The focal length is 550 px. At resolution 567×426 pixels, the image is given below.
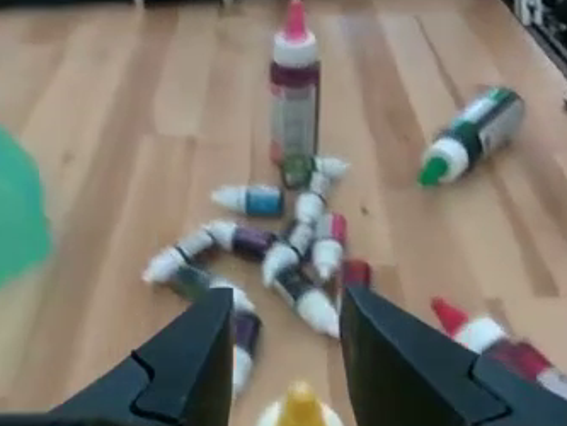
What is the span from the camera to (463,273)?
1.090 ft

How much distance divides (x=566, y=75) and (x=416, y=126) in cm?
16.4

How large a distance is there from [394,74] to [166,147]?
0.730 feet

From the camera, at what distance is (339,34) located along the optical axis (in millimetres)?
578

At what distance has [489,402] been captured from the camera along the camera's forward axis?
0.208 feet

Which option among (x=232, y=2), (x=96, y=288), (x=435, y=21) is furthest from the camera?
(x=232, y=2)

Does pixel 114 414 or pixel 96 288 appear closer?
pixel 114 414

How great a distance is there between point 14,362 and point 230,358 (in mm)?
241

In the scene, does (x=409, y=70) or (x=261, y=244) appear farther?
(x=409, y=70)

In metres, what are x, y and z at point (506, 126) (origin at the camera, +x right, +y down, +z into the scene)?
(0.158, -0.061, 0.405)

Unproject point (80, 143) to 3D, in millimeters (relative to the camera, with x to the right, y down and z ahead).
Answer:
(-166, -56, 440)

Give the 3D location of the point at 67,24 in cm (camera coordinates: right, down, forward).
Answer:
(-25.0, -21.8, 62.0)

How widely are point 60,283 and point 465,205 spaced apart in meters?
0.267

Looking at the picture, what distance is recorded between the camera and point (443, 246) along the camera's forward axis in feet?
1.146

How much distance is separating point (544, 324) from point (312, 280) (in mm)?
125

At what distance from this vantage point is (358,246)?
0.350 meters

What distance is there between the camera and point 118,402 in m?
0.061

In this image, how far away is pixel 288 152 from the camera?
1.286ft

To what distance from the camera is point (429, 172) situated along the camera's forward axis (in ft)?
1.228

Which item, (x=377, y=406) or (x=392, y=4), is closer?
(x=377, y=406)

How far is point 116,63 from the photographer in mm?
541

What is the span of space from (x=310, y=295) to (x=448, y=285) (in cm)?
8.5

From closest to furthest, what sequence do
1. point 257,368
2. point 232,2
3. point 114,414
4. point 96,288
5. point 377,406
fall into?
point 114,414, point 377,406, point 257,368, point 96,288, point 232,2
